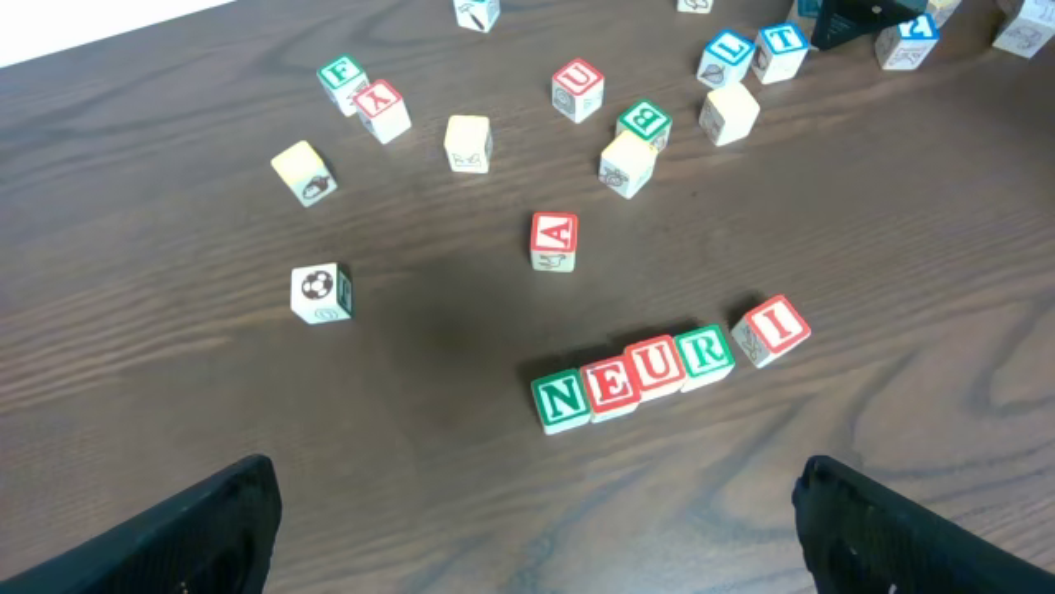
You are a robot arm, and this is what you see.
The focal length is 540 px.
Query: Which vertical edge of the picture, right or left, is nearest to the block at <770, 330>?
Result: right
Query: Measuring sideways from the white cube at <731, 109>, which edge of the frame, right or left, could a ruler reach in the shortest distance?
Result: right
